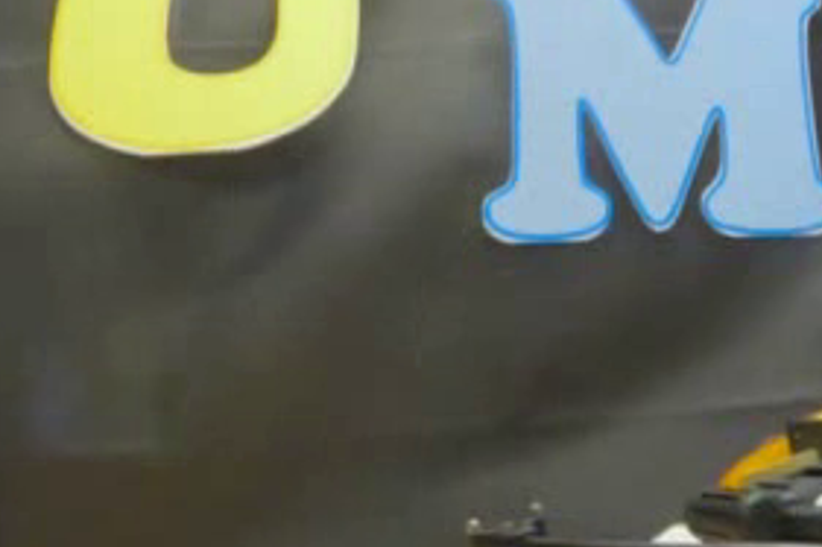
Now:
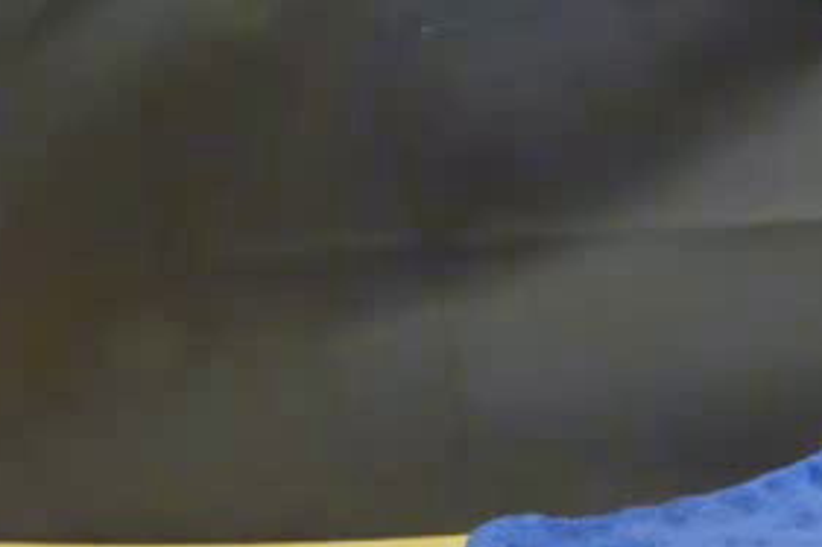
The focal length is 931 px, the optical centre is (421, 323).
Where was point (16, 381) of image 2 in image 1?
[218, 512]
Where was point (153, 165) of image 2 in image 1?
[325, 367]
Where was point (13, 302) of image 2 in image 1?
[220, 457]
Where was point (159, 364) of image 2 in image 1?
[323, 502]
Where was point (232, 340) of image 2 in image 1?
[375, 488]
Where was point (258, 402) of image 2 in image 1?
[392, 530]
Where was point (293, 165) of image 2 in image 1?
[421, 369]
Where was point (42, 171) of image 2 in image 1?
[246, 367]
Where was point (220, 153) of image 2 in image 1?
[371, 360]
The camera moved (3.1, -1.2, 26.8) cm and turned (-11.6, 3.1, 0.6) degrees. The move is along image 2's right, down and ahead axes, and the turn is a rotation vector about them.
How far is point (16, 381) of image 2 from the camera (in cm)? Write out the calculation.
Match in image 1: (218, 512)
Lens distortion: too large to triangulate
Depth by eye ≈ 54.7 cm
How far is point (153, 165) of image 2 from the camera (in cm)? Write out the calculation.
Match in image 1: (325, 367)
Lens distortion: too large to triangulate
Depth by eye ≈ 53.2 cm
